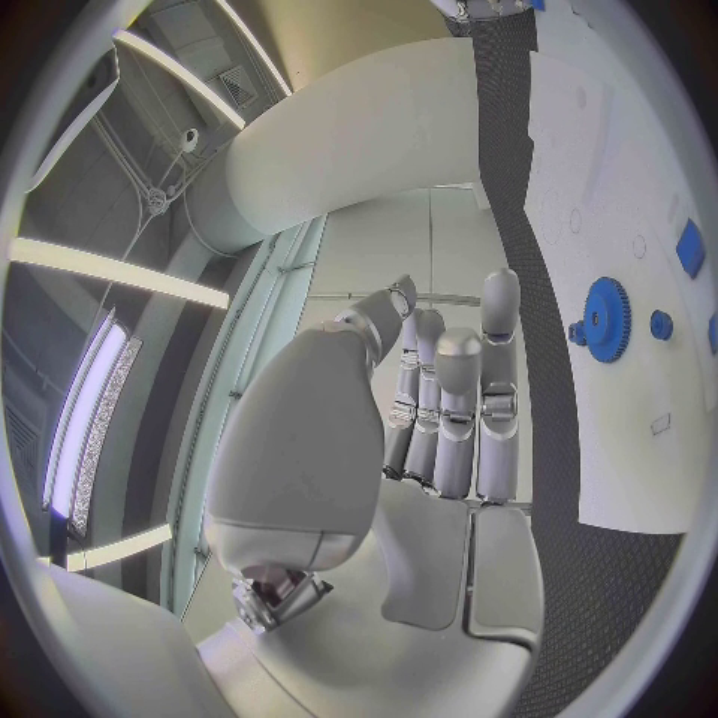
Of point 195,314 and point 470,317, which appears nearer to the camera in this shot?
point 470,317

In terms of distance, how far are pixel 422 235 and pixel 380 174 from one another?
568 millimetres

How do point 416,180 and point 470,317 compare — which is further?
point 470,317

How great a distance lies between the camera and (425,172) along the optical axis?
0.810 meters

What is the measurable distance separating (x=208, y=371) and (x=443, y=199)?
2.345m

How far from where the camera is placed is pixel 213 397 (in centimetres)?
164.8

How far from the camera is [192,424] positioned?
5.009 ft

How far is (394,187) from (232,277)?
4.910ft

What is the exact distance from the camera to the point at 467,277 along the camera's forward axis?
1163 mm

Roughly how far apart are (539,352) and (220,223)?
200.3 cm

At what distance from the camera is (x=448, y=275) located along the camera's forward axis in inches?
47.43

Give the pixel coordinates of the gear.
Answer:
[606,320]

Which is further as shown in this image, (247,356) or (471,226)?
(247,356)

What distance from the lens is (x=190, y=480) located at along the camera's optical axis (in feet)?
5.084

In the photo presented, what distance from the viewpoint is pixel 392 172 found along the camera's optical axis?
0.859 metres

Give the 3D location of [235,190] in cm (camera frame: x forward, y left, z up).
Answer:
(110.0, 89.6, 96.9)

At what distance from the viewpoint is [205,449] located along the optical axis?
164.4cm

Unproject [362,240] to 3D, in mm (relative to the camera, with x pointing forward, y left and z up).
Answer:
(1481, -8, 749)
